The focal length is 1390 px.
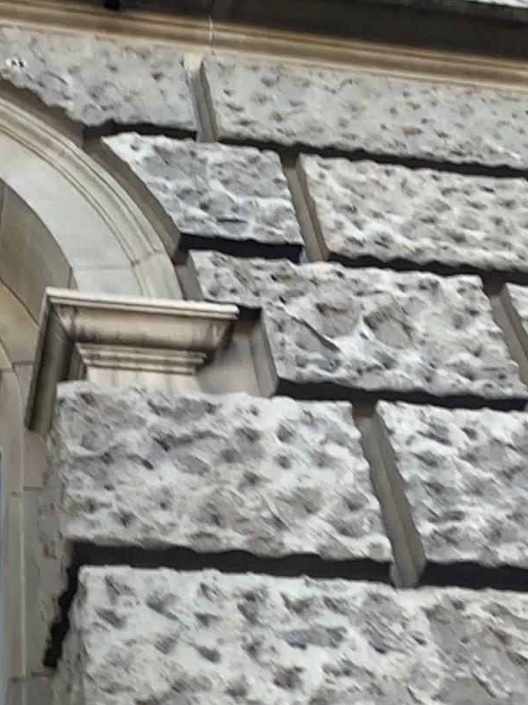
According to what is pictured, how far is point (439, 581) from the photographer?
2.67 metres

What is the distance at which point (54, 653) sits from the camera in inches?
95.8

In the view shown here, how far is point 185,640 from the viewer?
7.90 feet

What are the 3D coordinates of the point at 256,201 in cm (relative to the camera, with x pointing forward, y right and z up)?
(356, -2, 39)

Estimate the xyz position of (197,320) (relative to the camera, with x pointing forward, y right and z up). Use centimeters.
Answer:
(313, -15, 7)

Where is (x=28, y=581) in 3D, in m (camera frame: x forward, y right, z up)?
(2.86, -0.49, -0.47)

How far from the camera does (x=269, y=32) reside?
436cm

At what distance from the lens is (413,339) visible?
3.26m

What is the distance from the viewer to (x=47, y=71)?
3.85 metres

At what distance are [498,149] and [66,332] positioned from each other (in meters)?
1.59

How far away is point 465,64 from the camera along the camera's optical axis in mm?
4442

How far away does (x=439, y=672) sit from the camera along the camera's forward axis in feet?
8.20

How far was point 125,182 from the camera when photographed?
3519 mm
